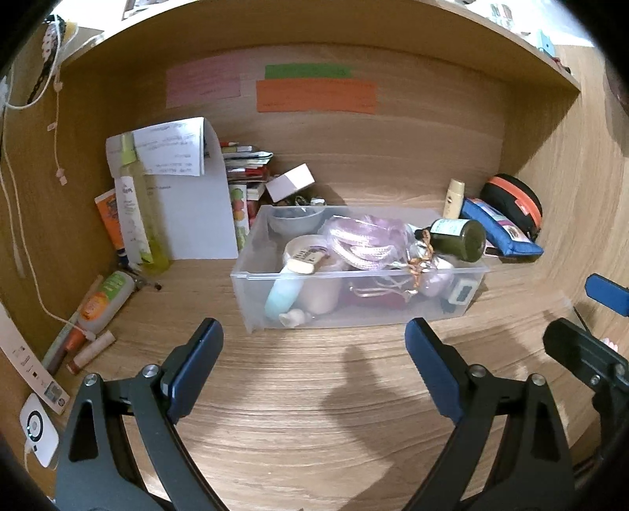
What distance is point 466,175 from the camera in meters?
0.427

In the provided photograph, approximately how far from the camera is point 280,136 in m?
0.386

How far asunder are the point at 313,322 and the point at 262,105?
0.357 metres

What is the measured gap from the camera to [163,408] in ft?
0.171

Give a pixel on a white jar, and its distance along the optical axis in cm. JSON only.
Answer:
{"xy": [321, 293], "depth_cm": 21.1}

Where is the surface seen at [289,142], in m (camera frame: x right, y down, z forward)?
(-0.044, -0.196, 0.393)

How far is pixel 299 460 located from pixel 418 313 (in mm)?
184

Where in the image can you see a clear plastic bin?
(353, 310)

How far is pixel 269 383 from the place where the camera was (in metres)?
0.187

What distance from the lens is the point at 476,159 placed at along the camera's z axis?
406 millimetres

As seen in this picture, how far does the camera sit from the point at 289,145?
39.6cm

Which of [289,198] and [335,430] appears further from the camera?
[289,198]

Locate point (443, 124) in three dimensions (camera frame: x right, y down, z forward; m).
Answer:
(0.251, -0.253, 0.373)

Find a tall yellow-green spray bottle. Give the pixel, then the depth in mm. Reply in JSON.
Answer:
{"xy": [137, 219], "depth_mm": 271}

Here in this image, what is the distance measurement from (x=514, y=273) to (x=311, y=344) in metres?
0.359

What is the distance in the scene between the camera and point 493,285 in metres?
0.289

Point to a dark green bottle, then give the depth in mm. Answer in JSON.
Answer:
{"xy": [457, 236], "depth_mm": 195}

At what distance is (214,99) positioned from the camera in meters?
0.337

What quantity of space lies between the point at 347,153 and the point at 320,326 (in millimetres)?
311

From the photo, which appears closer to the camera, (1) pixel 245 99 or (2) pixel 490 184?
(1) pixel 245 99

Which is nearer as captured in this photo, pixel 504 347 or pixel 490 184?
pixel 504 347
